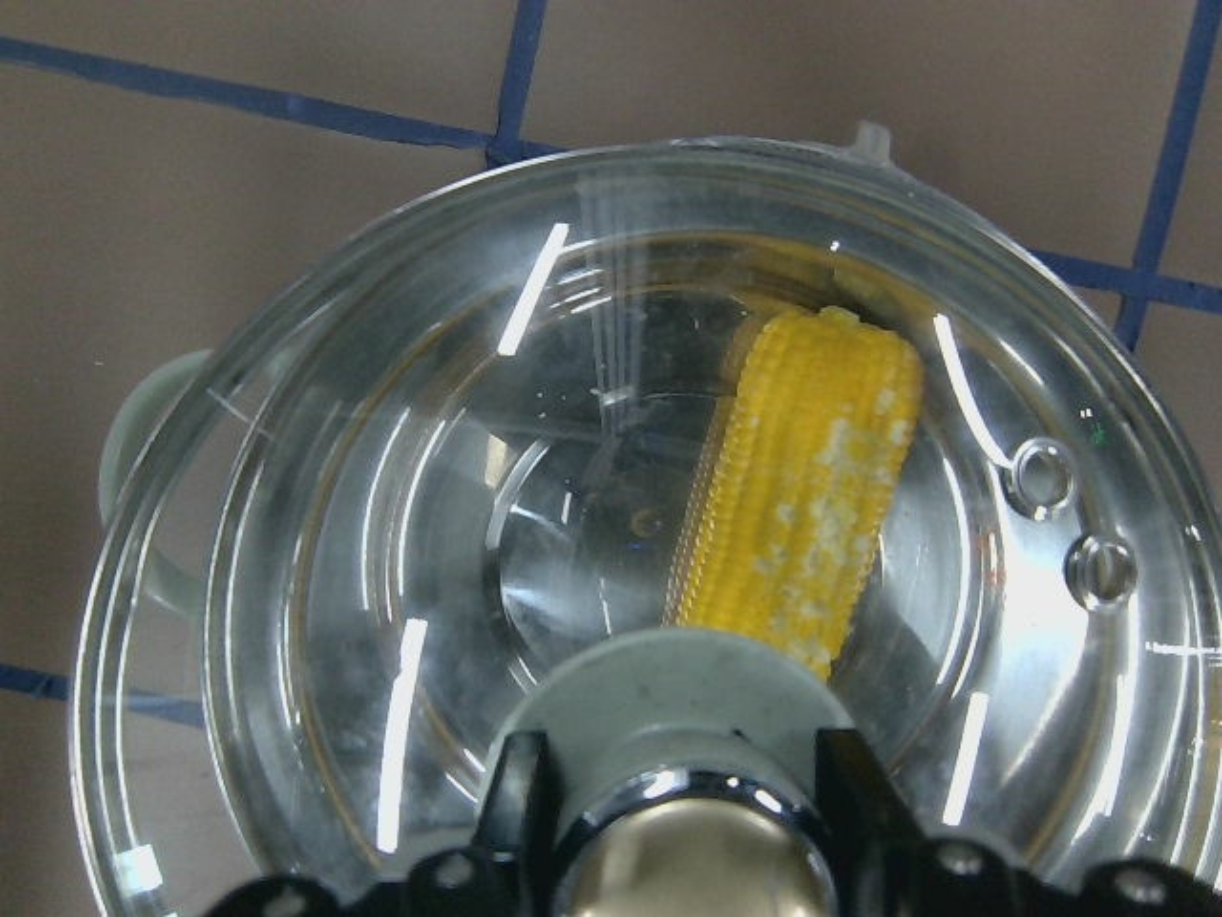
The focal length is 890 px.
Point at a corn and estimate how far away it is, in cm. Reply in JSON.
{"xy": [816, 438], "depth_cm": 24.4}
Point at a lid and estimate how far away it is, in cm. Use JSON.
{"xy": [417, 488], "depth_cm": 24.0}
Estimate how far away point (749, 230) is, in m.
0.210
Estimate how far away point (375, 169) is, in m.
0.329
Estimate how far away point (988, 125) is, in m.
0.324
